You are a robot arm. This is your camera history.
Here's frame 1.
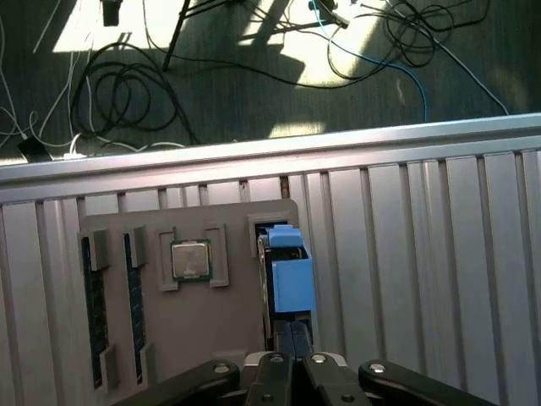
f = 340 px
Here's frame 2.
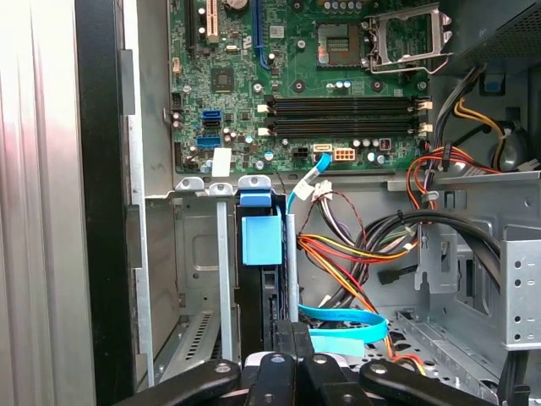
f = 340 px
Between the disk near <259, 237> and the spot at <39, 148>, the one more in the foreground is the disk near <259, 237>.
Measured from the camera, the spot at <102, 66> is 15.5 cm away.
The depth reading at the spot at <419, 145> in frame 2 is 31.8 cm.
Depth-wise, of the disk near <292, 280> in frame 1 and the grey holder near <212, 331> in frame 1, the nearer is the disk.
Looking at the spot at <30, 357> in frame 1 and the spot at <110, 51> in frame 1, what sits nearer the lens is the spot at <30, 357> in frame 1.
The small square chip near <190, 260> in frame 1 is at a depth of 30.5 cm.
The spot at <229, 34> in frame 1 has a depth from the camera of 115.7 cm.
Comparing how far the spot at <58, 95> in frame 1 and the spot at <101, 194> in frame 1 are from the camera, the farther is the spot at <58, 95> in frame 1.
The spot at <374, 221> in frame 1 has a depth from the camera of 33.1 cm.
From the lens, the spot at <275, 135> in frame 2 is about 30.8 cm away.
